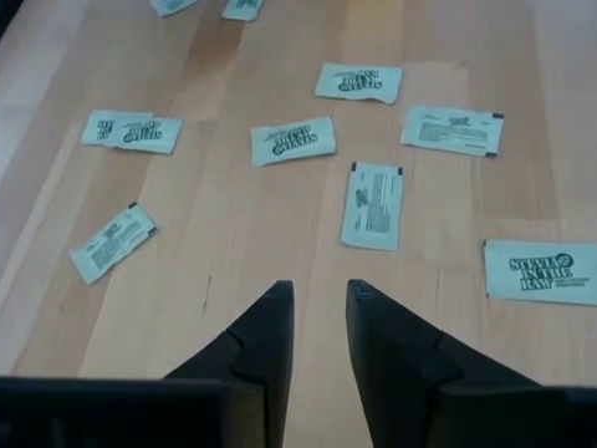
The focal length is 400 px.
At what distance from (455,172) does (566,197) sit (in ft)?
0.212

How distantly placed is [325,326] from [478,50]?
0.790ft

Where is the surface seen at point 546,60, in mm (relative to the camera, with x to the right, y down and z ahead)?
(179, -118, 304)

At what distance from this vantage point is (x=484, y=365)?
0.065m

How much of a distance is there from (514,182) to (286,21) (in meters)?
0.237

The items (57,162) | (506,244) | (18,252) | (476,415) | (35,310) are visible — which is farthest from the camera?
(57,162)

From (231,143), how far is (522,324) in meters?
0.227

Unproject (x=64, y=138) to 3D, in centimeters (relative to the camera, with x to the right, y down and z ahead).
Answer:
(-20.8, -7.6, 34.2)

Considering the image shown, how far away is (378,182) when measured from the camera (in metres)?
0.279

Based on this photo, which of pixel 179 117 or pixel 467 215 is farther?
pixel 179 117

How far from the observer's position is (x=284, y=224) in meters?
0.275

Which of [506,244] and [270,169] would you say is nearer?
[506,244]

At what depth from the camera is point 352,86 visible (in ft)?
1.047

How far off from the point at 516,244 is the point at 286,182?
150 mm

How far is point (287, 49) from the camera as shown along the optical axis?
349 millimetres

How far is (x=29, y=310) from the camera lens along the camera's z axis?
272 millimetres

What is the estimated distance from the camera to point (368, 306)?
0.289ft

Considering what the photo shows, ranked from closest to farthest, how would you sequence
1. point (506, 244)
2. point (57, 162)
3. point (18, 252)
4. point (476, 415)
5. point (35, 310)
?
point (476, 415), point (506, 244), point (35, 310), point (18, 252), point (57, 162)

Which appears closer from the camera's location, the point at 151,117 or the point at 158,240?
the point at 158,240

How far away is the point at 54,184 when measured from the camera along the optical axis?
321mm

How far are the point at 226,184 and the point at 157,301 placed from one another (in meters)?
0.097

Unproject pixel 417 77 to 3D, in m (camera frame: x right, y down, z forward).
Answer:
(0.090, -0.111, 0.314)

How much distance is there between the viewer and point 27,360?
0.841 ft
